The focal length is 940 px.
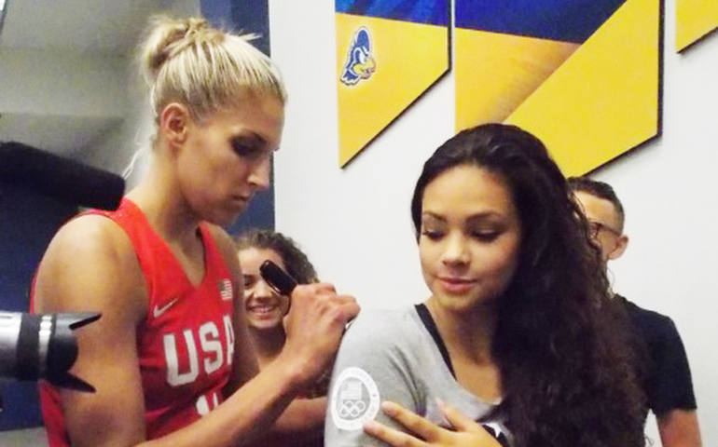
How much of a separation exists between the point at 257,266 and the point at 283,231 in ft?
4.44

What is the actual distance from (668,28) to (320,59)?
1491 mm

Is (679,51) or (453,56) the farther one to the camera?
(453,56)

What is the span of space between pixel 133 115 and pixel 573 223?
4013 millimetres

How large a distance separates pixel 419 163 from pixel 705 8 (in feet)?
3.18

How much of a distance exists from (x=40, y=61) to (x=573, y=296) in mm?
4407

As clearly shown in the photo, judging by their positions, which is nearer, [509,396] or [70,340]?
[70,340]

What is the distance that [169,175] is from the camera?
1.15 m

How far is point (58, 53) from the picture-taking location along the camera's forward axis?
5.02 meters

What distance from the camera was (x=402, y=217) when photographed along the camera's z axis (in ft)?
8.57

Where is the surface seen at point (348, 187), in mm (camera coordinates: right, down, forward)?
(-33, -111, 2910)

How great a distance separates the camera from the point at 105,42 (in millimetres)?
4910

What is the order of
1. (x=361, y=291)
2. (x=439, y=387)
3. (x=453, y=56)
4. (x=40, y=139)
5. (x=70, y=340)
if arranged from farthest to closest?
(x=40, y=139) → (x=361, y=291) → (x=453, y=56) → (x=439, y=387) → (x=70, y=340)

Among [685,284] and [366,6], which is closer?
[685,284]

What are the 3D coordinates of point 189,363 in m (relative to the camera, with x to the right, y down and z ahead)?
(-0.20, 0.16, 1.09)

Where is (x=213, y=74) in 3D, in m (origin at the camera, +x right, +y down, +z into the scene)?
(-0.18, -0.18, 1.15)

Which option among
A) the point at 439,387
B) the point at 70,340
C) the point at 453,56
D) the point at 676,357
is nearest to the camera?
the point at 70,340

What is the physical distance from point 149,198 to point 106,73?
4.26m

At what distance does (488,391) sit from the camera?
1.04 meters

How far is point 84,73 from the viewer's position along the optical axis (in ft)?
16.8

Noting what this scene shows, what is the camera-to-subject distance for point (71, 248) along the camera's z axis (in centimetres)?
100

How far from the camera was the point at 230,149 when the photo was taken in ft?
3.70

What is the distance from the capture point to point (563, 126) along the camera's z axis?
6.69 feet
